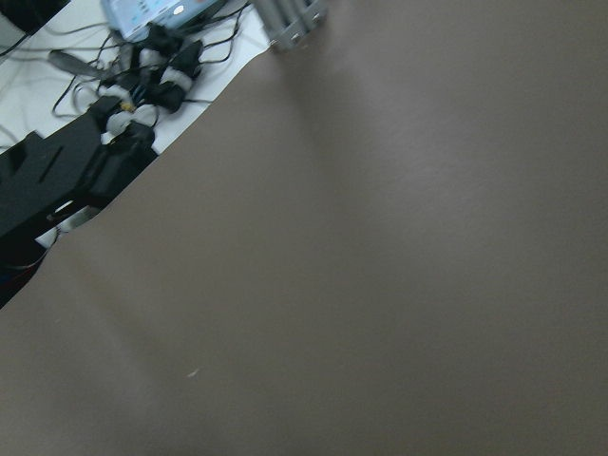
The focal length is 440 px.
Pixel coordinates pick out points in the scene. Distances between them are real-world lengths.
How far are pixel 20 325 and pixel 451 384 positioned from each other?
44.3 centimetres

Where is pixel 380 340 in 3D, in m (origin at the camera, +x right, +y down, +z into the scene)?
(0.056, 0.081, 0.325)

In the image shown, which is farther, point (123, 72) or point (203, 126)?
point (123, 72)

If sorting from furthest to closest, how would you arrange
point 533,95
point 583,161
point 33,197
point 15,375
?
point 33,197 → point 15,375 → point 533,95 → point 583,161

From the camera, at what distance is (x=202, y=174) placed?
45.0cm

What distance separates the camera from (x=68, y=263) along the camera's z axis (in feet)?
1.574

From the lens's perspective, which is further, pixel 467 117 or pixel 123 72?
pixel 123 72

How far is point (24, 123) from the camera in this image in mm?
766

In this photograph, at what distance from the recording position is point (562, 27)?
354 millimetres

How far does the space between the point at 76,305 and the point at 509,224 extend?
41.4 centimetres

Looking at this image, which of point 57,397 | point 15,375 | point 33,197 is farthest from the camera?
point 33,197

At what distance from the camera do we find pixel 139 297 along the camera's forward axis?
42.7cm

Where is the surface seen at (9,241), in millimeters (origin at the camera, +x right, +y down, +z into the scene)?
(-326, 12, 487)

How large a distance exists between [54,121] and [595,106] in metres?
0.747

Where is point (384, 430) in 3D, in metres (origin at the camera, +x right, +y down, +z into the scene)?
(0.055, 0.138, 0.305)

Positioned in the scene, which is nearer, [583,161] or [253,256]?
[583,161]

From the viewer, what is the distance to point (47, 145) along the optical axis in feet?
1.721

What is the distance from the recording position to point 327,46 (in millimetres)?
444

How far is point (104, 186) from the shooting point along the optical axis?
1.575ft

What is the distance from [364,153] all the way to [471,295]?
14.9 centimetres

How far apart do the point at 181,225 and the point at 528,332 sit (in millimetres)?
313

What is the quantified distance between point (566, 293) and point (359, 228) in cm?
15.2

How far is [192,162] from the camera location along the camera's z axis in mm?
461
